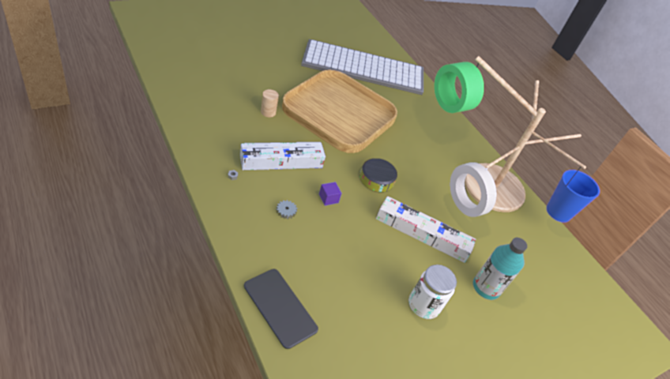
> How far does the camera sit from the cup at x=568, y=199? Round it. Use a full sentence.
Seen from the camera, the cup at x=568, y=199 lies at a depth of 1.1 metres.
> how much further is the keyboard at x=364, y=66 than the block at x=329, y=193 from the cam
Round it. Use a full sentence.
The distance from the camera to the keyboard at x=364, y=66 minus the distance to the block at x=329, y=193 comes out to 0.4 metres.
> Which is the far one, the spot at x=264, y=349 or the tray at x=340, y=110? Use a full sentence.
Between the tray at x=340, y=110 and the spot at x=264, y=349, the one that lies farther from the camera is the tray at x=340, y=110.
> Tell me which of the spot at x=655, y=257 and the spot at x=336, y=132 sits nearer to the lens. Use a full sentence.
Checking the spot at x=655, y=257 against the spot at x=336, y=132, the one with less depth is the spot at x=336, y=132.
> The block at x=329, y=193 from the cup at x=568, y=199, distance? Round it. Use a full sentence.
A string stretched from the block at x=329, y=193 to the cup at x=568, y=199 would measure 0.5 metres.
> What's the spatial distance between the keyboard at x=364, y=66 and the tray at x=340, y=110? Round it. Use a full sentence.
In the real scene, the keyboard at x=364, y=66 and the tray at x=340, y=110 are separated by 0.2 metres, point to point.
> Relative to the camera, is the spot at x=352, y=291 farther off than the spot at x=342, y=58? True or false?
false
